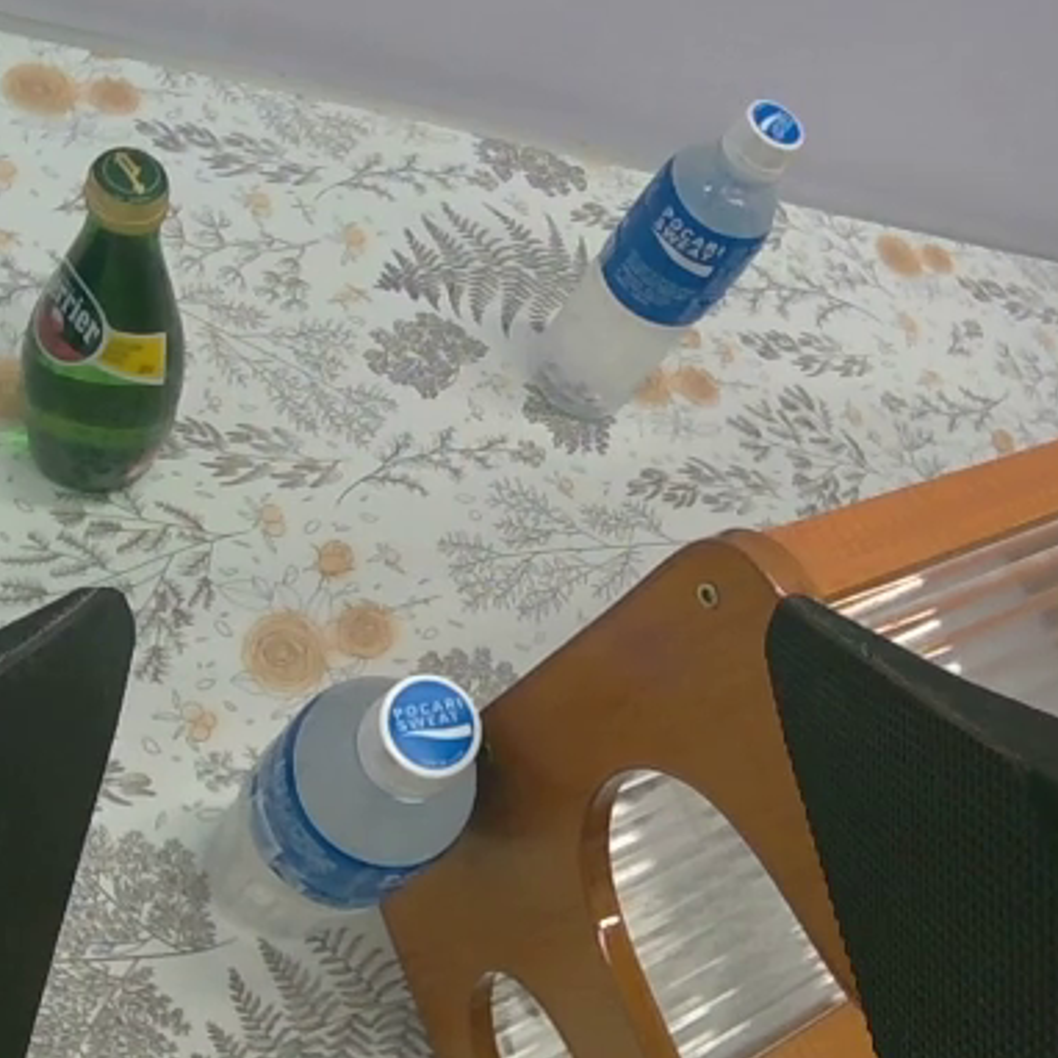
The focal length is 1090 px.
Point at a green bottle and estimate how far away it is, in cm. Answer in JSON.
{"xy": [106, 336], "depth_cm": 41.4}
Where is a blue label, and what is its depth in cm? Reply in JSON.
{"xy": [674, 267], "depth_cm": 52.5}
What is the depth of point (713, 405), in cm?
67.8
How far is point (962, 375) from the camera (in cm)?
78.1
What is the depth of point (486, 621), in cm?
55.1
